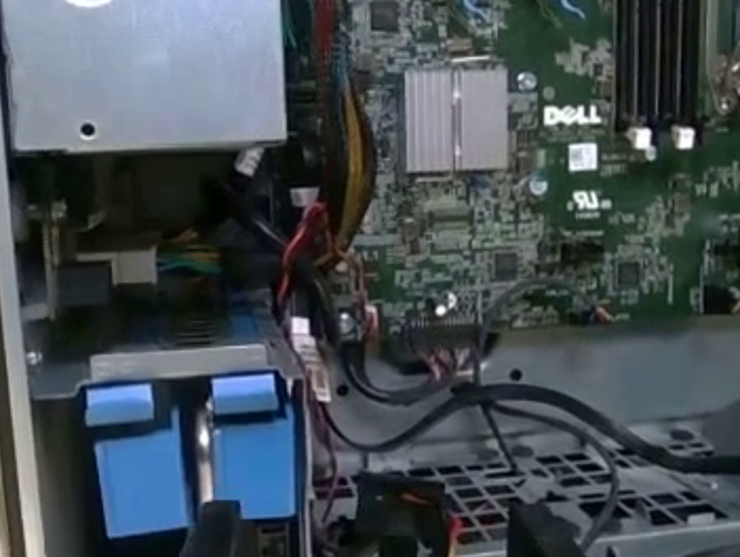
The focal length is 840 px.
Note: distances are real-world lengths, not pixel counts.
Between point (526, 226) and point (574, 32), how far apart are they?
0.08 meters

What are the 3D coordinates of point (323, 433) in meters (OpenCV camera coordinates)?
(-0.021, 0.070, 0.376)

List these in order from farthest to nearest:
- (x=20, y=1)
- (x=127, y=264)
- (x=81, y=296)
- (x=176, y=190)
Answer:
(x=176, y=190) → (x=127, y=264) → (x=81, y=296) → (x=20, y=1)

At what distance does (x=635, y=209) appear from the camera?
38.0 centimetres

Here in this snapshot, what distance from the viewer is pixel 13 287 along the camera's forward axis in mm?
185

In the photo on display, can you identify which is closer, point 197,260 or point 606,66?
point 197,260

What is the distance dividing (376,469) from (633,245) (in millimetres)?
154

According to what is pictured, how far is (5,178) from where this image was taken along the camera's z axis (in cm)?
18.2

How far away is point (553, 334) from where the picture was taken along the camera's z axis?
39.4 centimetres

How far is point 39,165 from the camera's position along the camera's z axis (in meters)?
0.21

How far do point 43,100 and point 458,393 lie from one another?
24.1 cm

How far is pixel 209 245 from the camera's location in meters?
0.30

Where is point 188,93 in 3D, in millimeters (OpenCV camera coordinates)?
(-42, -43, 191)

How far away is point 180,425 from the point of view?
0.704 feet

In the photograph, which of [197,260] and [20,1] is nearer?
[20,1]

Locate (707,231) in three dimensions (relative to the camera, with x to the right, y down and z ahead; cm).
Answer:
(15.3, -2.2, 39.0)

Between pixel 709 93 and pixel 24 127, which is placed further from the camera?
pixel 709 93

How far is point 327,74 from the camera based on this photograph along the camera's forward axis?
10.77 inches

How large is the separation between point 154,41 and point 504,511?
23.1cm

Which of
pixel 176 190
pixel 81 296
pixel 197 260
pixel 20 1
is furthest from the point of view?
pixel 176 190

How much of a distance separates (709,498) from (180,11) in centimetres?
27.6

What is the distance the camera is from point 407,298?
362 mm

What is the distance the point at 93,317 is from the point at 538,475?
218 mm
